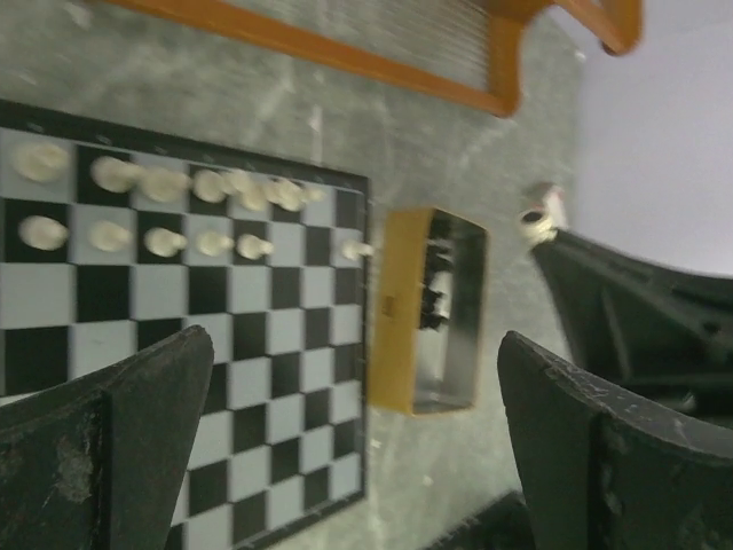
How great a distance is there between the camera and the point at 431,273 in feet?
1.639

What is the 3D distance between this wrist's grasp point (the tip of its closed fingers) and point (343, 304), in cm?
26.0

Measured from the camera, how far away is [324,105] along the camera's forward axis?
0.413 metres

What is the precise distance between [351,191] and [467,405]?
0.832 feet

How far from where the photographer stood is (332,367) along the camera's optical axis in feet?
1.315

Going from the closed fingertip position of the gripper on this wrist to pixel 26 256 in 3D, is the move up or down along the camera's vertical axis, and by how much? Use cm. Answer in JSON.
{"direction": "up", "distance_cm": 2.8}

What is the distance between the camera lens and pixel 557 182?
0.789m

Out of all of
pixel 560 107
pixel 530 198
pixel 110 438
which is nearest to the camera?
pixel 110 438

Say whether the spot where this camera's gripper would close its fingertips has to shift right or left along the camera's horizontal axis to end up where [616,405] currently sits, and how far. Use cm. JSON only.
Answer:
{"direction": "right", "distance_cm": 4.9}

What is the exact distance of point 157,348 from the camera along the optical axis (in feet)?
0.391

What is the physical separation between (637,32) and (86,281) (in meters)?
0.551

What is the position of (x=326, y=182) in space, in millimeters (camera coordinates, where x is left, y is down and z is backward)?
(31, -73, -393)

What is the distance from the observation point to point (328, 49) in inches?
15.09

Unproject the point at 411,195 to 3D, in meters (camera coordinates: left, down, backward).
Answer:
(-0.046, -0.081, -0.504)

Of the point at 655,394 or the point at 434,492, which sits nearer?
the point at 655,394

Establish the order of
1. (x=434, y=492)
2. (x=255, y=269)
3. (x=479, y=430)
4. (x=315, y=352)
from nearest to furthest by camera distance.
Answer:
(x=255, y=269) → (x=315, y=352) → (x=434, y=492) → (x=479, y=430)

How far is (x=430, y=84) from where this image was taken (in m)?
0.488

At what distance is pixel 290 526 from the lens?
0.371m

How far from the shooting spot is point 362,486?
0.431 metres

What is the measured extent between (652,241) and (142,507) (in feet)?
2.923

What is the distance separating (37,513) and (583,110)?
97.5 cm

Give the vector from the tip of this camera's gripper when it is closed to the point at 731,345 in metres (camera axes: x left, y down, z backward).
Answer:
(-0.161, 0.012, -0.059)

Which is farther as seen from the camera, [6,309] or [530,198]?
[530,198]

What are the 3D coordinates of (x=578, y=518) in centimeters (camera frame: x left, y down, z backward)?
(-3.9, 4.5, -8.9)

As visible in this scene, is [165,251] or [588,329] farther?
[165,251]

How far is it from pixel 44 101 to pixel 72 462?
25.1cm

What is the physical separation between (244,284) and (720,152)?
781 millimetres
